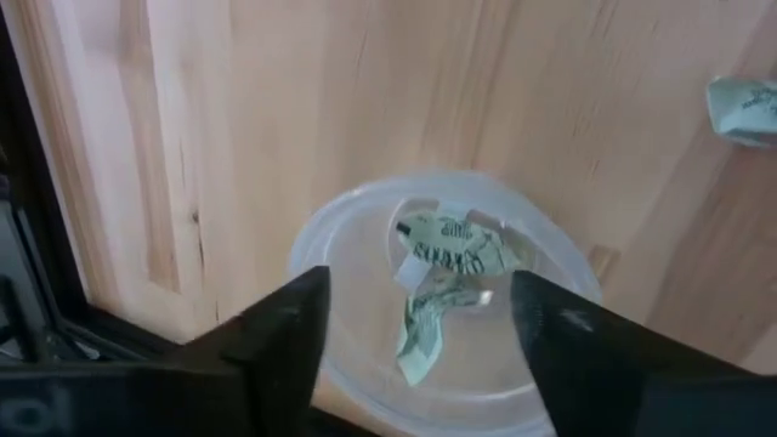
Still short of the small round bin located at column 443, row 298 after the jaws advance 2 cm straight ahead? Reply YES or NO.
YES
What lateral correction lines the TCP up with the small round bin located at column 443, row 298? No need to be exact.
right: 1 cm
